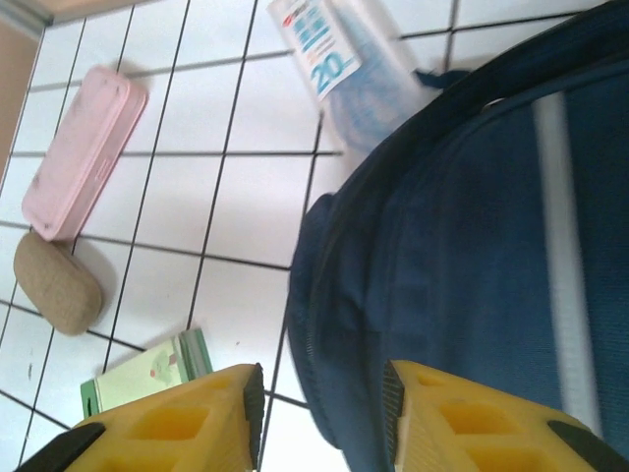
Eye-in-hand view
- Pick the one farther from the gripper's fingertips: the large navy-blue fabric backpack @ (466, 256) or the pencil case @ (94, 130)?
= pencil case
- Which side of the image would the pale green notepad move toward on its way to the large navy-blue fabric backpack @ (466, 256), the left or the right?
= right
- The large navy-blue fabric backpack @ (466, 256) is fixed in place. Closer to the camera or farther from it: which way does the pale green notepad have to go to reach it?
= closer
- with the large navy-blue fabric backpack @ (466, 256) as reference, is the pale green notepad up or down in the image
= down
